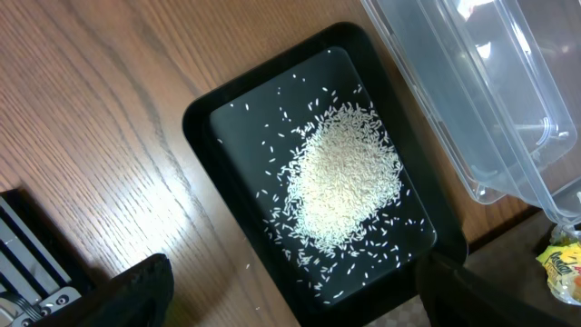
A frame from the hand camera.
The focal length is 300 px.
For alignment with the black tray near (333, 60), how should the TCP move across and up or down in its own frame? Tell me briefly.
Shift 1.6 inches right and 1.4 inches up.
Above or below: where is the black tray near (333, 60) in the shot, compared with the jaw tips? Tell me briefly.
In the shot, the black tray near (333, 60) is above the jaw tips.
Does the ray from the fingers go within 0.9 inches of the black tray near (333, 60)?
no
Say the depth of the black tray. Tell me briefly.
11.8 inches or so.
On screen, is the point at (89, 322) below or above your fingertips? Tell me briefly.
The point at (89, 322) appears below the fingertips in the camera image.
